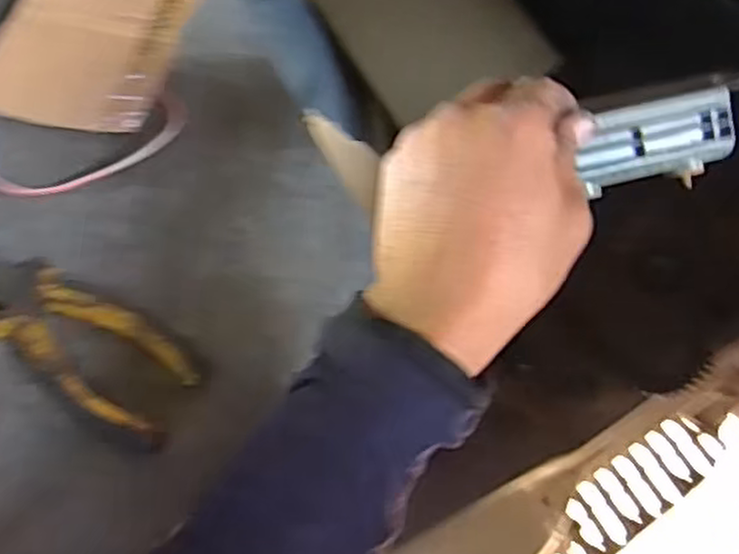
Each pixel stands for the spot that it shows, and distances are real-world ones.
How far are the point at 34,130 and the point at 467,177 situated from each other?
31.5 centimetres

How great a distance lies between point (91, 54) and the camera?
18.98 inches

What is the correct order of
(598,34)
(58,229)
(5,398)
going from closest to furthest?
1. (5,398)
2. (58,229)
3. (598,34)

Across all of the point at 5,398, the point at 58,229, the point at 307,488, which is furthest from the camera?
the point at 58,229

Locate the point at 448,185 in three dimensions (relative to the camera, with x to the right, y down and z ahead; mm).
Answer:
(31, -37, 274)

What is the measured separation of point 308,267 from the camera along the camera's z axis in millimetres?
431

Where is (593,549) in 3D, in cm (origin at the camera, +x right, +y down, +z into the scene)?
(32.2, 38.2, 108.2)

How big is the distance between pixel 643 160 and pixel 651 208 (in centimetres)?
53.0

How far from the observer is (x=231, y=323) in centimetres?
40.7

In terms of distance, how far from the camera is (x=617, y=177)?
14.16 inches

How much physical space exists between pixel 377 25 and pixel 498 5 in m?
0.14

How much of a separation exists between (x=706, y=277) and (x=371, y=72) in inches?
18.36

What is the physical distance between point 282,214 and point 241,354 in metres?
0.10

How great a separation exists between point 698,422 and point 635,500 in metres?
0.20

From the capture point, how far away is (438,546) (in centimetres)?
78.8

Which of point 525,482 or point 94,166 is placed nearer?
point 94,166

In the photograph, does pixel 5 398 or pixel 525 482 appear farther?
pixel 525 482

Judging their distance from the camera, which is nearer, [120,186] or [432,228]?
[432,228]

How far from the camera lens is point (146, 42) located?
50.0 cm

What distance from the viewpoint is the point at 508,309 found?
0.910 feet

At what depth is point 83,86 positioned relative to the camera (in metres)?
0.47

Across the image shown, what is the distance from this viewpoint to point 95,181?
0.44 meters

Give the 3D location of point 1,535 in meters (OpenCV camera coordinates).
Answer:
(-0.166, 0.113, 0.345)
